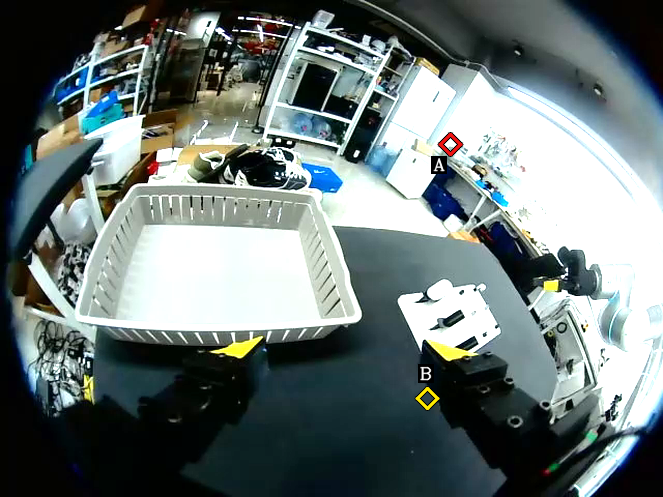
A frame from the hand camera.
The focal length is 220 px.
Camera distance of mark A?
313 cm.

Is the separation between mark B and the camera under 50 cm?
Yes.

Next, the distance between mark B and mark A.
400 cm.

